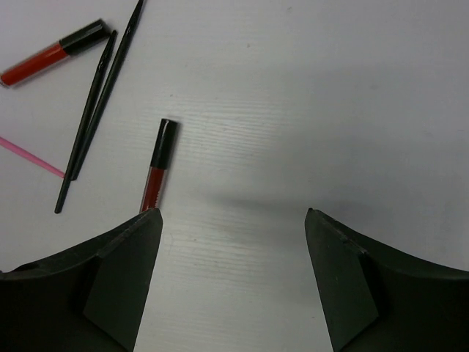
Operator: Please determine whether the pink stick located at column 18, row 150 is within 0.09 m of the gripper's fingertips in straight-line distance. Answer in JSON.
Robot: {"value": false}
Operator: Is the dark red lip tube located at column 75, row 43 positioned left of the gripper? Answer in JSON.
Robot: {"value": true}
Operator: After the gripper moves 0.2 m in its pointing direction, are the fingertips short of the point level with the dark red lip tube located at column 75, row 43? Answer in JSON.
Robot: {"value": false}
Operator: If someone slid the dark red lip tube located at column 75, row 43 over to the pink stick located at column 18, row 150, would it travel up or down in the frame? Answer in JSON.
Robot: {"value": "down"}
